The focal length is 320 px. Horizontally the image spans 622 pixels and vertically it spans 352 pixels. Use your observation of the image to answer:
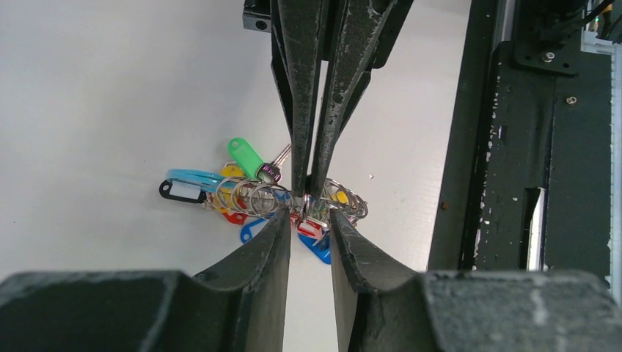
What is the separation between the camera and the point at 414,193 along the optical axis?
316mm

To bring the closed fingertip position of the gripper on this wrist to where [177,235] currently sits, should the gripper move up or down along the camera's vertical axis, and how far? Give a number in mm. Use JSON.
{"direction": "down", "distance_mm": 38}

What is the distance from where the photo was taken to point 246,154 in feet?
1.032

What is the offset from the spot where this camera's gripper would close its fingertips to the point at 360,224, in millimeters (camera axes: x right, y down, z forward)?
(48, 28, 159)

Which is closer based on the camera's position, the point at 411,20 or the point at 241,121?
the point at 241,121

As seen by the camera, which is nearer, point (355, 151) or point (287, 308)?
point (287, 308)

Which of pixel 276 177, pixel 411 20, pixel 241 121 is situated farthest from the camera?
pixel 411 20

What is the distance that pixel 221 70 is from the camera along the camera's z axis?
0.363 m

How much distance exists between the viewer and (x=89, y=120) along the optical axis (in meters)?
0.350

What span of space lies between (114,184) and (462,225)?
0.359 metres

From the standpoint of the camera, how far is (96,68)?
0.369 meters

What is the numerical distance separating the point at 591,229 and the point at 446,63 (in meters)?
0.219

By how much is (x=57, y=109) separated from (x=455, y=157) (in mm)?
443

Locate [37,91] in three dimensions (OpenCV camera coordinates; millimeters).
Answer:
(-320, -101, 362)

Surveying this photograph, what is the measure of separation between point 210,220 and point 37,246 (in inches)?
6.88

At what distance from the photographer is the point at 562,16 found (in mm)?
346

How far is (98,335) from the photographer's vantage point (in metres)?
0.030

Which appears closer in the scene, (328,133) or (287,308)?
(328,133)

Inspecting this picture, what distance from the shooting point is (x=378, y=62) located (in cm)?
16.8

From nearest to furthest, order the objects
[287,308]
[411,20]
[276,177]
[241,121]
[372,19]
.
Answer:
[372,19] < [287,308] < [276,177] < [241,121] < [411,20]

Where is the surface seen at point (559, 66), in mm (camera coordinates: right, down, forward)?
(266, -122, 340)

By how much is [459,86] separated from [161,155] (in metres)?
0.337

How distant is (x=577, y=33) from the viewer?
351mm

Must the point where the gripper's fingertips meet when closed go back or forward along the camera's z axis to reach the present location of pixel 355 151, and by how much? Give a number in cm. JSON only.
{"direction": "forward", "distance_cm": 18.1}

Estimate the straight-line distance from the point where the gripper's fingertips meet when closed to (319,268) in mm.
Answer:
163

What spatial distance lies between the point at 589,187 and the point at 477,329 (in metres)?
0.375

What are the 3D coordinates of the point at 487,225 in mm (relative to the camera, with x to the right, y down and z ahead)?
(167, 45, 302)
